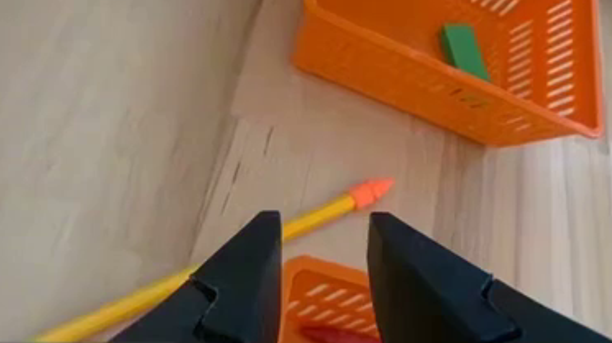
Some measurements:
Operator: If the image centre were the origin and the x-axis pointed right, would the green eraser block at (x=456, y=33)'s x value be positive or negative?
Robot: Positive
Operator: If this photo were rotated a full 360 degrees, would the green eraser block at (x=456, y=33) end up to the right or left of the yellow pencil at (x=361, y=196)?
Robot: Right
